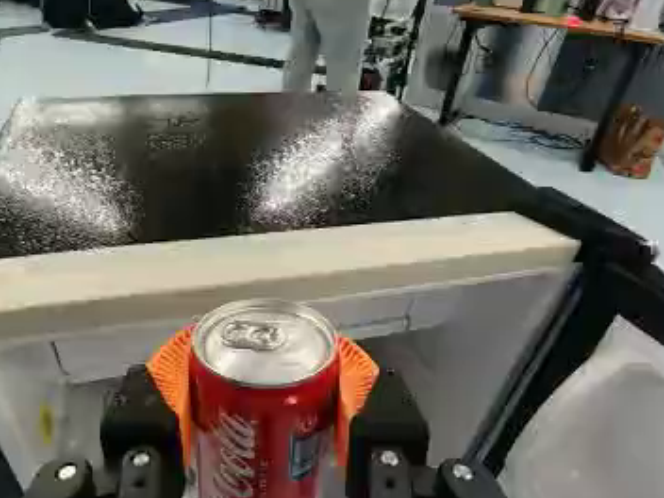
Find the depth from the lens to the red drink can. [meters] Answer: 0.15
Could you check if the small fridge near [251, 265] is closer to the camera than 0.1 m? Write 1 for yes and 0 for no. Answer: 0
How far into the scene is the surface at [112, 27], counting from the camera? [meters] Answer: 4.96
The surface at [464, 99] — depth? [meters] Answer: 3.50
